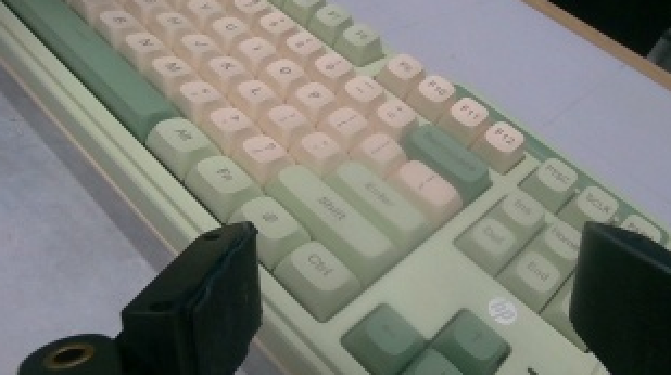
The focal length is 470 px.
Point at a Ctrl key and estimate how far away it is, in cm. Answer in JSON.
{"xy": [313, 276], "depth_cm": 14.1}
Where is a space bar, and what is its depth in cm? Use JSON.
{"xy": [129, 96], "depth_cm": 17.1}
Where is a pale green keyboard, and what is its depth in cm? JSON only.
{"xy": [239, 102], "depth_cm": 18.6}
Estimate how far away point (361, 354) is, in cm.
13.5
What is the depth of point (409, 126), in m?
0.194
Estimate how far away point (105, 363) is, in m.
0.063
